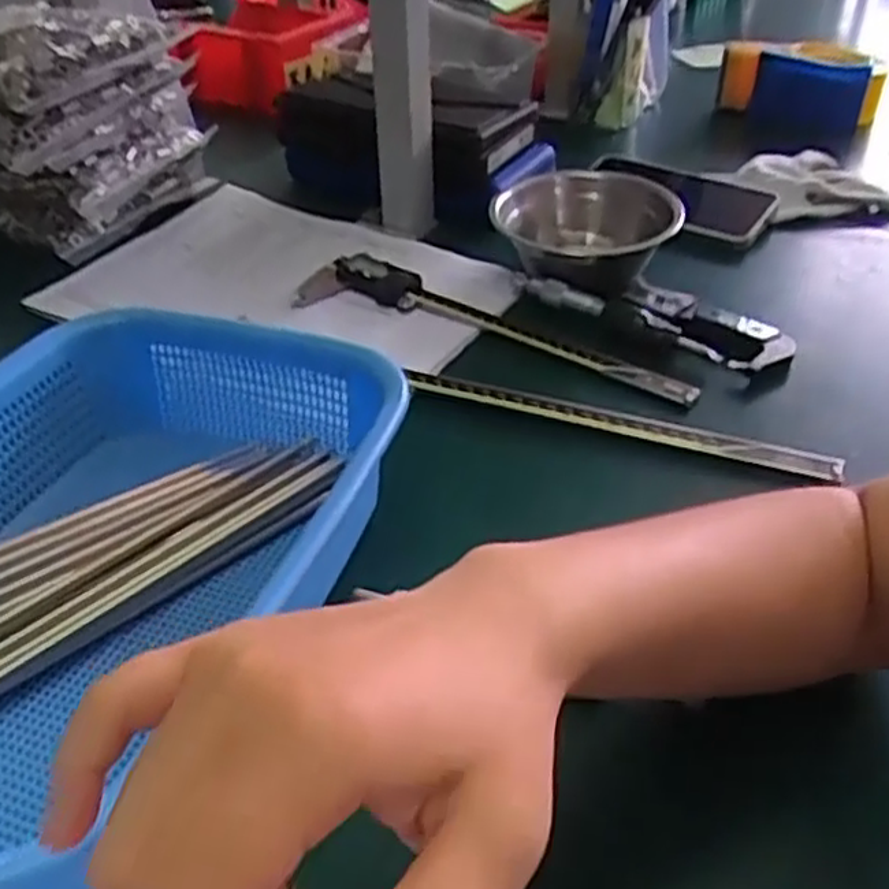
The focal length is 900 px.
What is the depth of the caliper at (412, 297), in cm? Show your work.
Edge pixels: (298, 289), (699, 389)
Physical size ≈ 27.3 cm
Size in pixels = √((699 − 298)² + (389 − 289)²) = 413 px
Distance = focal length × physical size / size in pixels = 900 × 27.3 / 413 = 59.5 cm
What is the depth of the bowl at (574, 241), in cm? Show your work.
Edge pixels: (493, 198), (659, 247)
Physical size ≈ 12.6 cm
Size in pixels = √((659 − 493)² + (247 − 198)²) = 173 px
Distance = focal length × physical size / size in pixels = 900 × 12.6 / 173 = 65.5 cm
